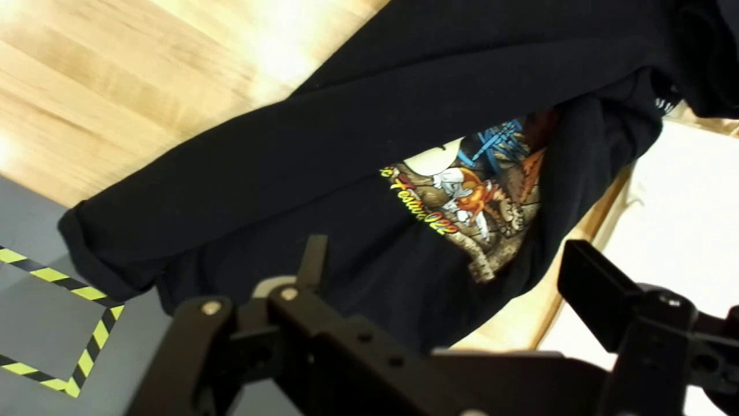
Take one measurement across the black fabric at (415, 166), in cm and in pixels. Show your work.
Real span ≈ 22.9 cm
Edges: (340, 49), (504, 304)
Span in pixels = √((504 − 340)² + (304 − 49)²) = 303 px
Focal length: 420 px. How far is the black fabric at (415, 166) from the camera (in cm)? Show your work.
Distance from the camera = focal length × real span ÷ span in pixels = 420 × 22.9 ÷ 303 = 31.7 cm
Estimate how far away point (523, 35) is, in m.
0.297
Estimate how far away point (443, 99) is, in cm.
30.8
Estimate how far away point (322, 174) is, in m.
0.321
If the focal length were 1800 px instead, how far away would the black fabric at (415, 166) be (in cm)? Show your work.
Distance from the camera = focal length × real span ÷ span in pixels = 1800 × 22.9 ÷ 303 = 136.0 cm
